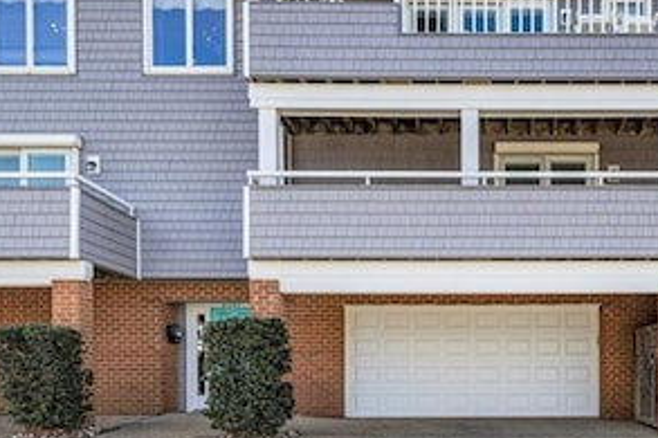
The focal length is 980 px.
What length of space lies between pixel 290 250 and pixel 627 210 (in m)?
4.92

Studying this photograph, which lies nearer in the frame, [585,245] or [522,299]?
[585,245]

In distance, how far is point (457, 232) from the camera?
1421 cm

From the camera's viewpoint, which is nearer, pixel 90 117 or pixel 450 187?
pixel 450 187

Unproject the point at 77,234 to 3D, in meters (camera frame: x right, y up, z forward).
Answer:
(-3.50, -0.21, 14.62)

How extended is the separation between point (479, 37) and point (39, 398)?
782cm

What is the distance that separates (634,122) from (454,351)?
5026mm

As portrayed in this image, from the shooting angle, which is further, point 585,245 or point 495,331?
point 495,331

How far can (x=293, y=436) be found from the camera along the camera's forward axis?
13973mm

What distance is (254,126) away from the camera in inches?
666

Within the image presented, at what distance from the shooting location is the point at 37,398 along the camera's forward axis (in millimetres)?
13786

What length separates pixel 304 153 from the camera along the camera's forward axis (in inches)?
697

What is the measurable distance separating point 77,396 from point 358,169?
6129 mm

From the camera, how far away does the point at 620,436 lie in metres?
14.0

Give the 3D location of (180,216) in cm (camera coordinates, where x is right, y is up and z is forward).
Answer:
(-243, 5, 1704)

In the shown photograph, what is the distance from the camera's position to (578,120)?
16170 mm

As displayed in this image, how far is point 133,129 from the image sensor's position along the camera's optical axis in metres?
17.2

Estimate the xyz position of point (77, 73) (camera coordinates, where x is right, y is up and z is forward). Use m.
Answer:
(-4.16, 2.47, 17.23)

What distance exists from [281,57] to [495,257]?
169 inches

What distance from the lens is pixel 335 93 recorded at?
1483 centimetres

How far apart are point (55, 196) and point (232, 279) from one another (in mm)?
3620
